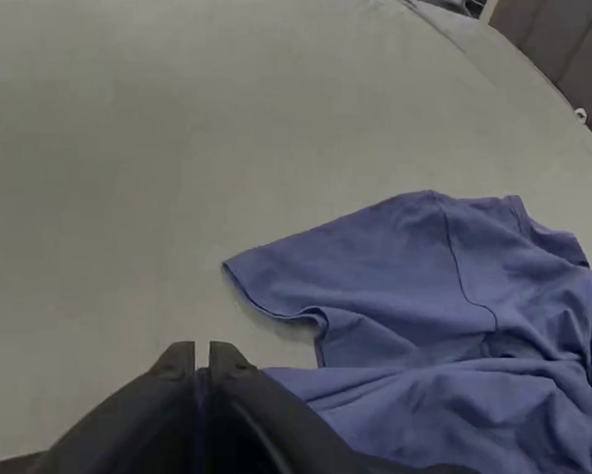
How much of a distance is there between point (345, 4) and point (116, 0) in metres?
0.448

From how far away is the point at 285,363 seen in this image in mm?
225

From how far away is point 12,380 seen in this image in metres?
0.158

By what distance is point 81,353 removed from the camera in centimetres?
18.4

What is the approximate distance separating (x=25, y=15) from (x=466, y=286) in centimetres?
68.2

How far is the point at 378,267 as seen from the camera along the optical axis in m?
0.280

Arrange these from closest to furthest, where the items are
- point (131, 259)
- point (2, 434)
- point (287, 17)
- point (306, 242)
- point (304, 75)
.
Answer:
point (2, 434)
point (131, 259)
point (306, 242)
point (304, 75)
point (287, 17)

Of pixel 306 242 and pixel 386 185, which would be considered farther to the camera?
pixel 386 185

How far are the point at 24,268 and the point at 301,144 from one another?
267mm

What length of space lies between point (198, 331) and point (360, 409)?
0.363 ft

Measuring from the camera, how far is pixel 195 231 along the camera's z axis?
0.837ft

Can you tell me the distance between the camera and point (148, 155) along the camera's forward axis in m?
0.279

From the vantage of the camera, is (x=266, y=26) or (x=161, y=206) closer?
(x=161, y=206)

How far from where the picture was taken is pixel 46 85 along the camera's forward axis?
29.0 centimetres

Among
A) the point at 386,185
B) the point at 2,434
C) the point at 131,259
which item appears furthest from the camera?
the point at 386,185

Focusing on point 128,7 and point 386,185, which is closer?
point 386,185

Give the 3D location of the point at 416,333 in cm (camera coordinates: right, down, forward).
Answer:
(9.2, 7.2, 25.7)

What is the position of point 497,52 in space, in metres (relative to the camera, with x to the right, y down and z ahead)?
(0.542, -0.431, 0.744)

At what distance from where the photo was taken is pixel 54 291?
19.6 centimetres

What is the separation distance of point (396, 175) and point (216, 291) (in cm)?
22.0

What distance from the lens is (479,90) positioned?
1.827 ft

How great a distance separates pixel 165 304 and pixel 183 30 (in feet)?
1.271

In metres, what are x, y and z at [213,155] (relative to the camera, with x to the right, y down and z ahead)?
(-0.071, -0.072, 0.300)
